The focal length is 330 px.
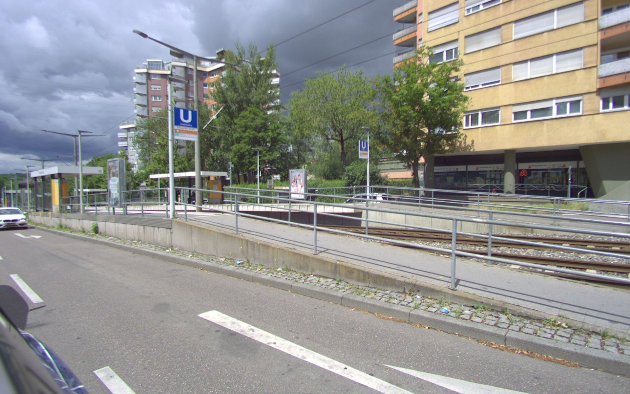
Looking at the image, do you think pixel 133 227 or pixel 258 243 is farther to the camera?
pixel 133 227

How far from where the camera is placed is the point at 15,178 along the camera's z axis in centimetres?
3684

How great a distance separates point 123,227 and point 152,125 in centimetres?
5632

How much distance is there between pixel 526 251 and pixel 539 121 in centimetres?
1755

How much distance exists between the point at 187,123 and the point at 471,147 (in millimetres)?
21670

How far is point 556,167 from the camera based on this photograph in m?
24.1

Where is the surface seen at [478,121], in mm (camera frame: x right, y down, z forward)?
(12543, -5344, 24315)

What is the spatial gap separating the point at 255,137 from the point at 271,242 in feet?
141

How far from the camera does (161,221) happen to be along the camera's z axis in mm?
9663

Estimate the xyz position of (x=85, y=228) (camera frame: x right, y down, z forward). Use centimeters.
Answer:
(-1061, 149, 1545)

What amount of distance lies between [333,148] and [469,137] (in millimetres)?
25751

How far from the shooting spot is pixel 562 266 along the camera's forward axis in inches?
272

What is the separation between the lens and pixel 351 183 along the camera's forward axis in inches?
1190

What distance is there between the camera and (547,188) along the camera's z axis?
24.6 m

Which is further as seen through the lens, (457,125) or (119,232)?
(457,125)

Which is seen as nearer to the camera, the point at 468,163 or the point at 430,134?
the point at 430,134

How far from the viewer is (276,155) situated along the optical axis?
52.8 metres

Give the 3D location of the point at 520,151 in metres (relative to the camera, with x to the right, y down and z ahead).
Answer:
(16.36, -3.33, 25.42)

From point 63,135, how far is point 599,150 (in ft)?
167

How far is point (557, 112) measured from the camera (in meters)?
21.2

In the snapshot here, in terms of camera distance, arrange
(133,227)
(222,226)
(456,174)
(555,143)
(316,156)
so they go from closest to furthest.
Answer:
(222,226) < (133,227) < (555,143) < (456,174) < (316,156)

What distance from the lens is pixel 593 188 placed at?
2295cm

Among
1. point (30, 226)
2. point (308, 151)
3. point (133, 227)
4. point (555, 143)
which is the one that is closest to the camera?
point (133, 227)
